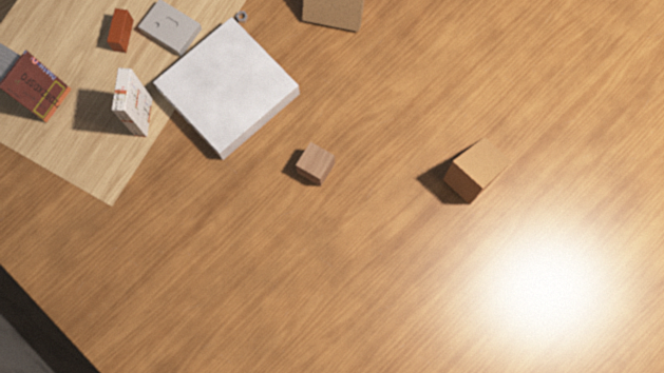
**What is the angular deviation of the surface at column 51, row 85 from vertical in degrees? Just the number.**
17

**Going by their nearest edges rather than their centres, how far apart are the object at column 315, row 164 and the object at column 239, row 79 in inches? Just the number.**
3.2

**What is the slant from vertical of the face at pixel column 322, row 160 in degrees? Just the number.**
89

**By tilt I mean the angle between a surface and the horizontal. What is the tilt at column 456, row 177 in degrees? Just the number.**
90

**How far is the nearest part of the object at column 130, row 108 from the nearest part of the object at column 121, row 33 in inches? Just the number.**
3.1

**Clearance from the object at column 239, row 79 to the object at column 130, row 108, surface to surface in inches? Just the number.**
0.6

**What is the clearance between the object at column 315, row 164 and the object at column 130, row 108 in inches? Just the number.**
9.4

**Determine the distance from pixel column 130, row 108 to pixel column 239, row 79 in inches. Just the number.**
6.6

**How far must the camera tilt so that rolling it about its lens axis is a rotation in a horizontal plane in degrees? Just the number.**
15

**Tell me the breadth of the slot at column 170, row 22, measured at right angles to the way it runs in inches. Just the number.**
0.5

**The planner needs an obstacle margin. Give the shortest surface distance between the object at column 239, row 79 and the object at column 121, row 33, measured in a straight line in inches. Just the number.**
3.3

